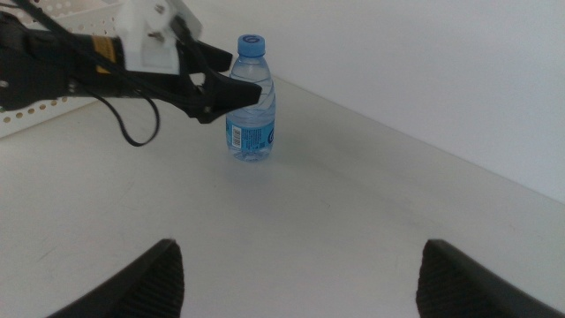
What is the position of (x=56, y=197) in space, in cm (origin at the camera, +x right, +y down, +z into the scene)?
(-26.4, 4.5, 46.9)

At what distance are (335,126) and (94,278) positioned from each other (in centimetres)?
39.3

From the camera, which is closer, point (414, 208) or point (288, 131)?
point (414, 208)

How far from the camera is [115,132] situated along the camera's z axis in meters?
0.568

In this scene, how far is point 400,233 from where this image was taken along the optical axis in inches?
18.59

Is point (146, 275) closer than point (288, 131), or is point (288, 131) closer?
point (146, 275)

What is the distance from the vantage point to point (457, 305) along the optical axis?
0.312 ft

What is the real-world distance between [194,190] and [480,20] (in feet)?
1.340

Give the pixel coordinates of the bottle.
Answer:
[255,109]

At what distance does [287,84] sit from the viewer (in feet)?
2.342

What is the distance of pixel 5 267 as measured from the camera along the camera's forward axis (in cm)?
39.5

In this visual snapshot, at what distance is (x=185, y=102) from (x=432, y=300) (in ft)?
1.020

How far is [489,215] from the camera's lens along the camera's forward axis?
50.9 cm

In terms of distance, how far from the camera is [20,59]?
1.009ft

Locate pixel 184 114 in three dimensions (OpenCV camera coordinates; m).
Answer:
(-0.153, -0.069, 0.617)

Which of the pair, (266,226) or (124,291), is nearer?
(124,291)

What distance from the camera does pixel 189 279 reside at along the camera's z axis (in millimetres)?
403

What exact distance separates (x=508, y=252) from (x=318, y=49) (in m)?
0.400
